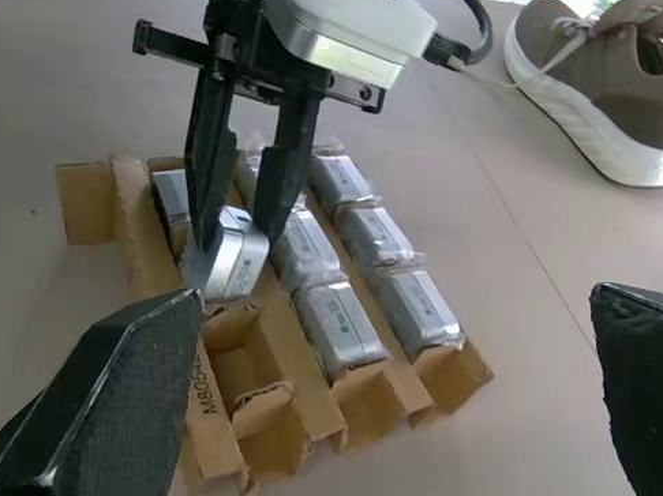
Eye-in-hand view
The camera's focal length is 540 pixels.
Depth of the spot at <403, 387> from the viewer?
approximately 0.232 metres
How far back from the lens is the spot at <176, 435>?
approximately 0.086 metres
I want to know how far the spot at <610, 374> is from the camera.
approximately 0.086 metres
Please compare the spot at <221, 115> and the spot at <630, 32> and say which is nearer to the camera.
the spot at <221, 115>
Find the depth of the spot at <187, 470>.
approximately 0.197 metres
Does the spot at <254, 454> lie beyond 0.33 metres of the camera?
no
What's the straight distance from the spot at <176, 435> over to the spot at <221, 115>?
approximately 0.158 metres
